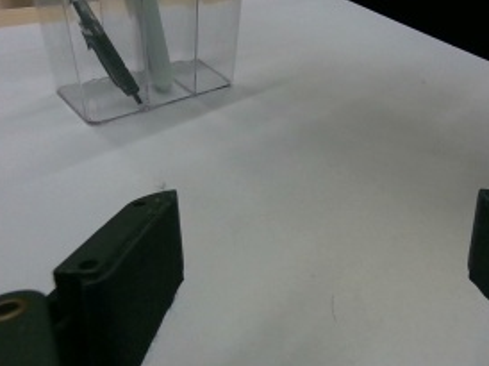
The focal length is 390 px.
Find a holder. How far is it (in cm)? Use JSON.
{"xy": [140, 25], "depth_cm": 24.3}
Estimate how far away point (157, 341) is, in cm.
16.2
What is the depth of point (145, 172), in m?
0.237
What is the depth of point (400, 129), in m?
0.337
